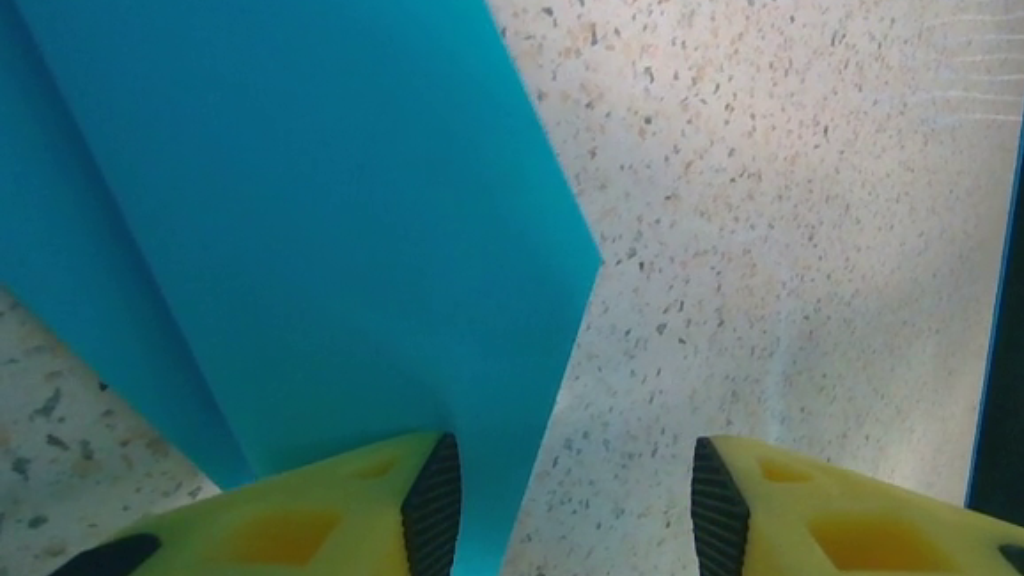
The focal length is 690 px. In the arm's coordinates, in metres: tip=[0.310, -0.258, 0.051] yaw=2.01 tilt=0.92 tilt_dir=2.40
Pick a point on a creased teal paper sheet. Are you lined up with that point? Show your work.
Creased teal paper sheet: at (254, 9)
Spot straight below the gripper: (434, 403)
Offset right in the image ≈ -0.025 m
Offset up in the image ≈ 0.060 m
Image right, in the arm's axes = (cos(yaw), sin(yaw)) = (cos(2.01), sin(2.01)) = (-0.425, 0.905)
Image up, in the arm's axes = (-sin(yaw), cos(yaw)) = (-0.905, -0.425)
Move = offset right × image right + offset up × image up = -0.025 × (-0.425, 0.905) + 0.060 × (-0.905, -0.425) = (-0.044, -0.048) m
Target = tip + move = (0.310, -0.258) + (-0.044, -0.048) = (0.266, -0.306) m
Distance to move = √((-0.044)² + (-0.048)²) = 0.065 m
Lined up (within 0.02 m)? 0.065 ≥ 0.02, so no
